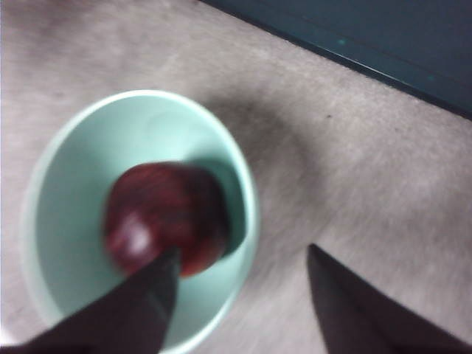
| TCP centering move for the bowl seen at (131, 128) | left: 6.0 centimeters, up: 3.1 centimeters |
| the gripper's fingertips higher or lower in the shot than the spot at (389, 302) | higher |
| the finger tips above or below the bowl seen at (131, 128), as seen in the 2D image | below |
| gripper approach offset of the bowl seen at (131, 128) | 7.1 centimeters |
